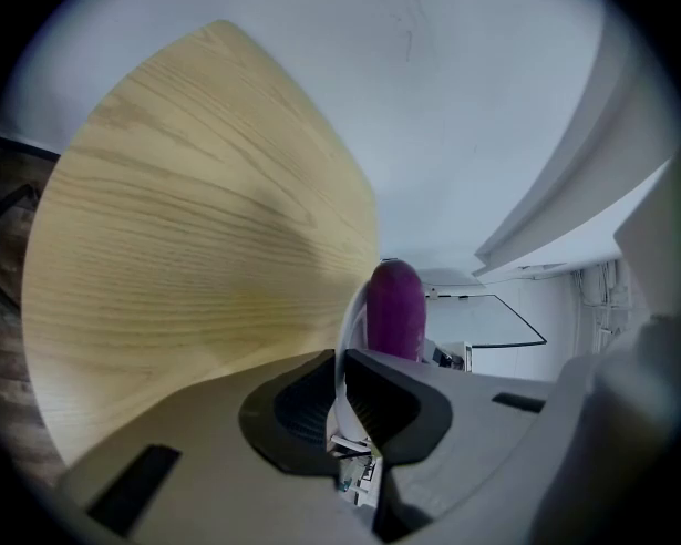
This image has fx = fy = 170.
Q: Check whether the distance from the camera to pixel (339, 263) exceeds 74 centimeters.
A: no
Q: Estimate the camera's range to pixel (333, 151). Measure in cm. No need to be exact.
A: 31 centimeters
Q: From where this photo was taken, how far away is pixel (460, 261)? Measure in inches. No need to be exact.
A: 62 inches
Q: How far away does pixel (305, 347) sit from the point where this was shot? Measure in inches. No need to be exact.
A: 8 inches
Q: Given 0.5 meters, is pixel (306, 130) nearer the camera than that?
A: yes
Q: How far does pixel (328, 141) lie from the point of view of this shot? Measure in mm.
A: 290 millimeters
